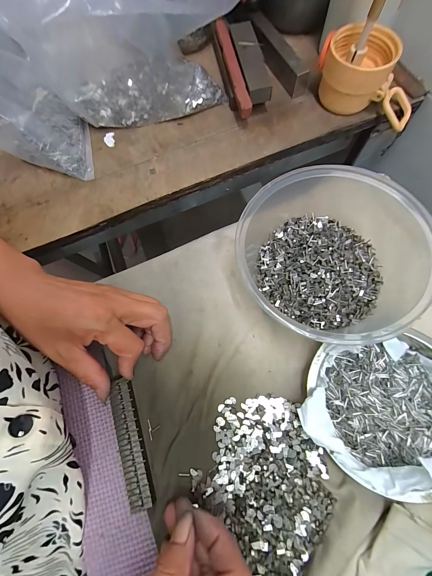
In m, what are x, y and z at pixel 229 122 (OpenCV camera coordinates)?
(0.015, -0.187, 0.284)

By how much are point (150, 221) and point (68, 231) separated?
3.89 inches

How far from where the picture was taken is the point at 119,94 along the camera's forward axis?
28.5 centimetres

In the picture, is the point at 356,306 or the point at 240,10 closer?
the point at 356,306

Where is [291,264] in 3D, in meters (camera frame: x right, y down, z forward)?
(0.067, -0.021, 0.223)

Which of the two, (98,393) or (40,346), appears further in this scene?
(98,393)

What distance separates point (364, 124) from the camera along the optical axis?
272 millimetres

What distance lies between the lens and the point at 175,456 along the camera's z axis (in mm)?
206

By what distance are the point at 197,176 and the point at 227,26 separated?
178 mm

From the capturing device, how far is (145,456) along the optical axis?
20.3cm

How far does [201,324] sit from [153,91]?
26.6 centimetres

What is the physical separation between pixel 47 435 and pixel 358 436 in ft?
0.746

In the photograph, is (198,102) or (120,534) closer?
(120,534)

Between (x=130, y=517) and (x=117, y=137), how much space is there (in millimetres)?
369

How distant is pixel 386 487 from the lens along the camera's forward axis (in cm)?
16.7

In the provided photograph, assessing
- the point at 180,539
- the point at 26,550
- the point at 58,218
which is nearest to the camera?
the point at 180,539

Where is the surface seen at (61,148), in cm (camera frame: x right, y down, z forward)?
(-16.9, -15.3, 27.4)

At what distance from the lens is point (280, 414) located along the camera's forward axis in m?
0.209

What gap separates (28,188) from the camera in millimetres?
280

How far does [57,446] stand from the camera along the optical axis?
0.165 m

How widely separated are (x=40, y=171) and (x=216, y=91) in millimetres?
218

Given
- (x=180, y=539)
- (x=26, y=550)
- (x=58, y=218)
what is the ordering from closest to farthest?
(x=180, y=539)
(x=26, y=550)
(x=58, y=218)

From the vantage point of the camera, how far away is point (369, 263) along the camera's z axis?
21.8cm
